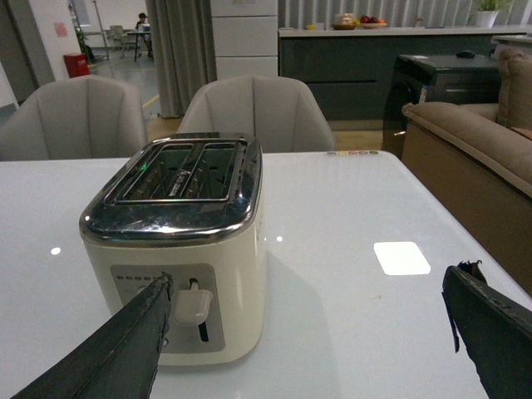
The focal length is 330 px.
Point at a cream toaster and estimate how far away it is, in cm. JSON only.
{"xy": [179, 249], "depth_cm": 24.9}
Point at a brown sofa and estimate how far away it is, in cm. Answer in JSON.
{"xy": [474, 149], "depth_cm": 118.4}
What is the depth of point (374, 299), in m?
0.439
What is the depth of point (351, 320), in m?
0.410
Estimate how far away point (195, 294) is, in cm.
25.7
